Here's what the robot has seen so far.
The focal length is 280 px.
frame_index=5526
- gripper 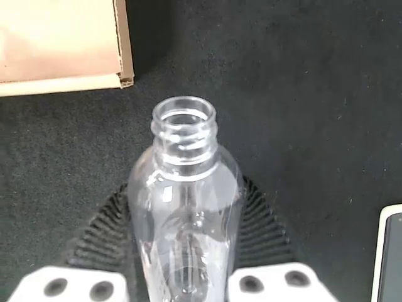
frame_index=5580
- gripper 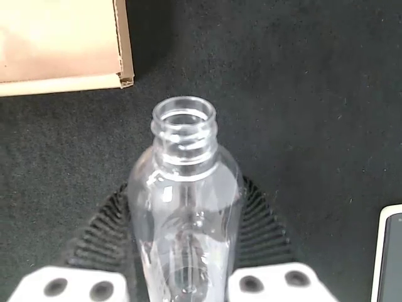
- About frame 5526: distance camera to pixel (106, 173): 21.8 centimetres
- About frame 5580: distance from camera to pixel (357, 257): 25.4 centimetres
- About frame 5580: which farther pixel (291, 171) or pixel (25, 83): Pixel (291, 171)
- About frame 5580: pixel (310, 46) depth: 20.3 centimetres
